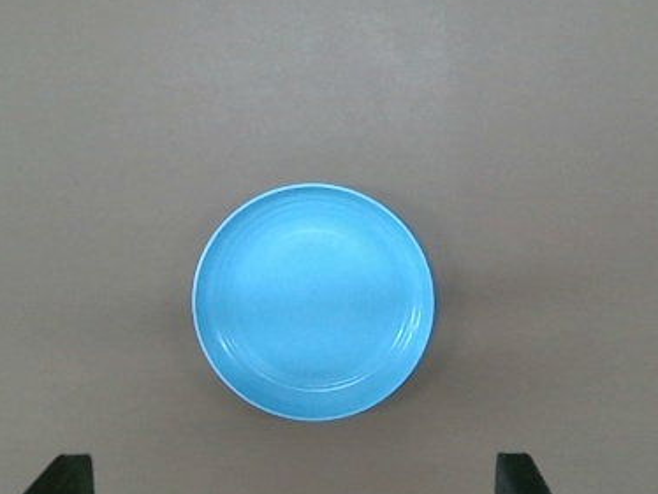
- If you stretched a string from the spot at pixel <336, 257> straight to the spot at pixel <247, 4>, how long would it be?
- 222 millimeters.
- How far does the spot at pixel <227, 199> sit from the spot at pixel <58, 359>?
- 204 millimeters.
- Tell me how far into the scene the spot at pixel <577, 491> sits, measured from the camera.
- 601 millimeters.
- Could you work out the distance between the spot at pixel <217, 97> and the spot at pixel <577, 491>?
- 460 millimeters.
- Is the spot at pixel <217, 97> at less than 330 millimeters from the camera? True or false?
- False.
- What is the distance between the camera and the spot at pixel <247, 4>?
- 551 millimeters.
